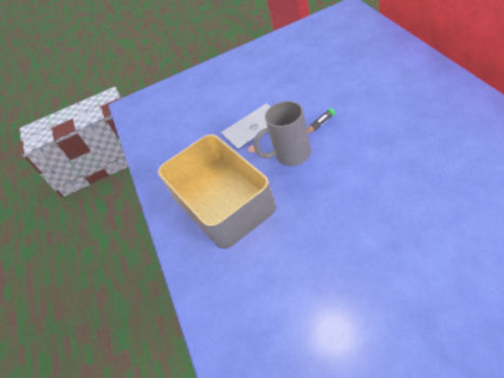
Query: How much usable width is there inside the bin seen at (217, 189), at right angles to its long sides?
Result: 12.3 cm
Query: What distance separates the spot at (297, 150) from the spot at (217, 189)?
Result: 16.8 cm
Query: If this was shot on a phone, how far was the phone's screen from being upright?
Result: 47 deg
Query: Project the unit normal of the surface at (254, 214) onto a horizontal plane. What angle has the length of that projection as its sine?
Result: 90 deg
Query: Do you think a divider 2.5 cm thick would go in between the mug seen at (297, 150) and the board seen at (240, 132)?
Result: Yes
